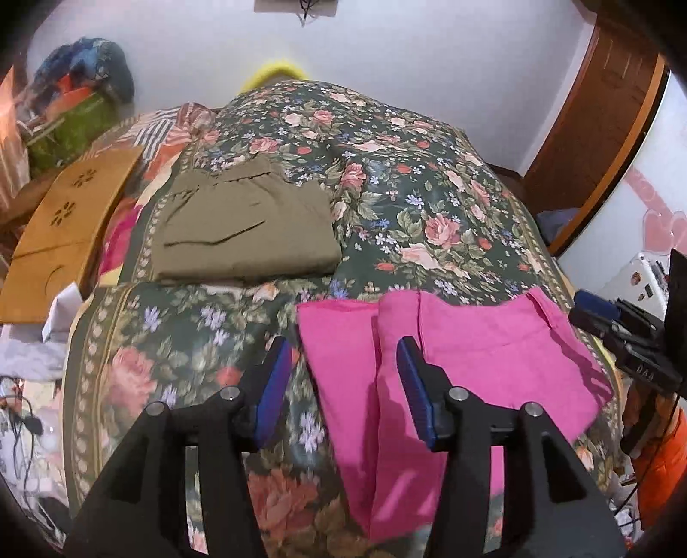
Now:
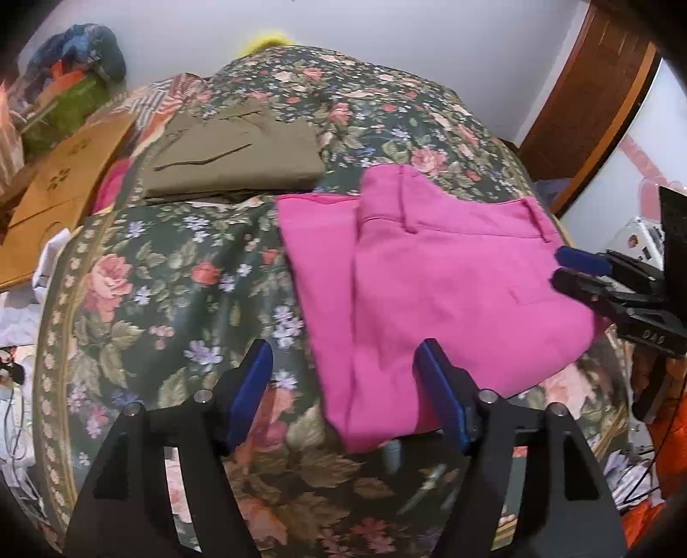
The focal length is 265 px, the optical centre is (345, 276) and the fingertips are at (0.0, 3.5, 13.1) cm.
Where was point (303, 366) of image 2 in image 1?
[327, 468]
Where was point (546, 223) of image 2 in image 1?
[552, 310]
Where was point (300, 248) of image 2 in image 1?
[321, 359]
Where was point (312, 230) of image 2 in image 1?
[332, 340]
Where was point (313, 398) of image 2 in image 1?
[336, 492]
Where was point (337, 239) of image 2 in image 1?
[357, 349]
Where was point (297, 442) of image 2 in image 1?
[323, 526]
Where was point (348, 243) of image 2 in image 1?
[368, 355]
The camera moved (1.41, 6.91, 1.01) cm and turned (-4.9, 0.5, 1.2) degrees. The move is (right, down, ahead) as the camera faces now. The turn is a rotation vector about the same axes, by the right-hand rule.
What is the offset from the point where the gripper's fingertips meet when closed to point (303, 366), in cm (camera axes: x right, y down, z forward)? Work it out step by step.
Same point in image 1: (327, 468)
Lens distortion: too large to triangulate
Depth by eye ≈ 15.6 cm
Right of the camera ≈ -2.6 cm
Down from the camera ≈ 5.6 cm
From the fingertips = (right, down, depth) - fingertips = (-2.6, 5.6, 15.6) - (0.0, 3.5, 13.1) = (-2.6, 2.1, 2.5) cm
Would the fingertips close on that exact spot? no
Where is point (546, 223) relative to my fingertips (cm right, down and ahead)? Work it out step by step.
Same point in image 1: (552, 310)
Lens distortion: too large to triangulate
Depth by eye ≈ 19.6 cm
Right of the camera ≈ 19.4 cm
Down from the camera ≈ -5.1 cm
From the fingertips = (right, down, depth) - fingertips = (19.4, -5.1, 19.6) - (0.0, 3.5, 13.1) = (19.4, -8.6, 6.5) cm
Would the fingertips close on that exact spot? no
